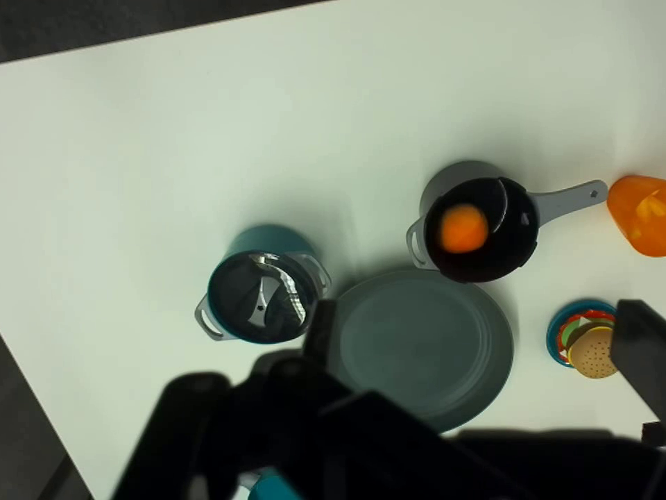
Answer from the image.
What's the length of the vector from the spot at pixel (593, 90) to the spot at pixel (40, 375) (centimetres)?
75.8 cm.
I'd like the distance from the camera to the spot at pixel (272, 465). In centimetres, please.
12.0 cm.
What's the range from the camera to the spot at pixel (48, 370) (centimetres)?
70.2 cm.
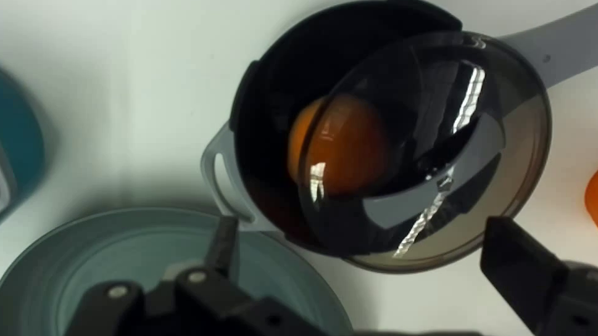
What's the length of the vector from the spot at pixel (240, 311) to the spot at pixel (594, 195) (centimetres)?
25.3 cm.
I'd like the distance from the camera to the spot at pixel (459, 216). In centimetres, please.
20.3 cm.
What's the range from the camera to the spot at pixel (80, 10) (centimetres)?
24.8 cm.
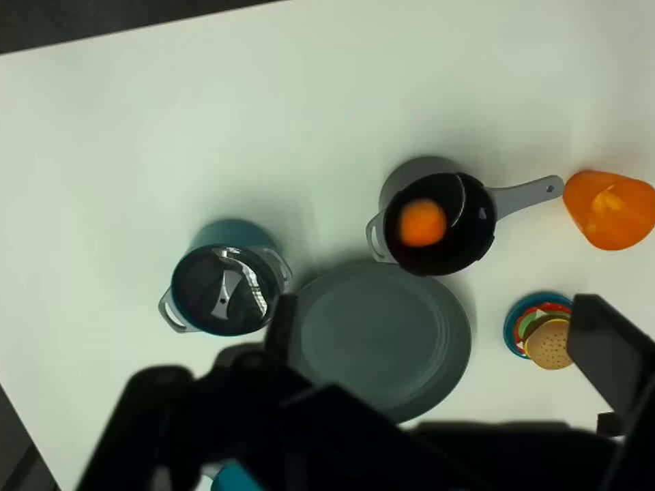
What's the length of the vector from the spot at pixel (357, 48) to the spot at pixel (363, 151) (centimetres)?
10.6 cm.
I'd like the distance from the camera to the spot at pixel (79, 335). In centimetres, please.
65.8 cm.
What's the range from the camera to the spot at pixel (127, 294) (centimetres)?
63.1 cm.
